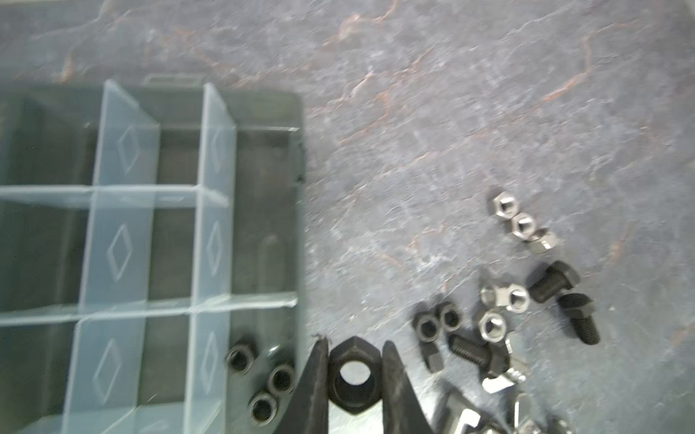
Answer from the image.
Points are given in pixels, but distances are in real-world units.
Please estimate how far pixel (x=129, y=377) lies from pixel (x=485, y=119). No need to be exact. About 37 cm
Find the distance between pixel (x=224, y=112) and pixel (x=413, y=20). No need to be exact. About 22 cm
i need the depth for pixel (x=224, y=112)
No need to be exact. About 20 cm
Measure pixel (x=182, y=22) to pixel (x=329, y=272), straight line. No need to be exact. About 26 cm
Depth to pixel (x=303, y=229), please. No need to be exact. About 20 cm
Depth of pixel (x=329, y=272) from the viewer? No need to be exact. About 21 cm
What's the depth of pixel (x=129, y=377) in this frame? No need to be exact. About 17 cm
